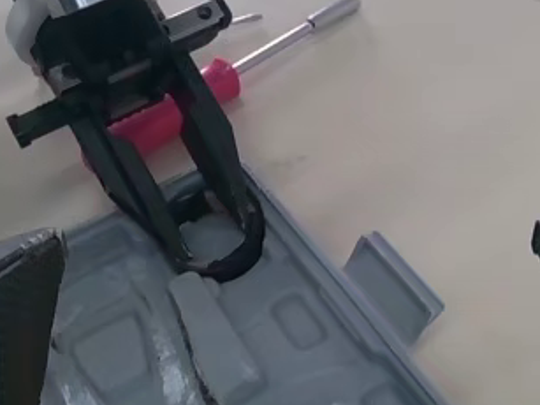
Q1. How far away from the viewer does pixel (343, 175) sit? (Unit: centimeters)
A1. Roughly 33 cm.

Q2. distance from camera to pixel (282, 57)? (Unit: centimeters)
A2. 40 cm from the camera.

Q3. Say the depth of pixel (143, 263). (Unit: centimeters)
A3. Estimated at 30 cm.

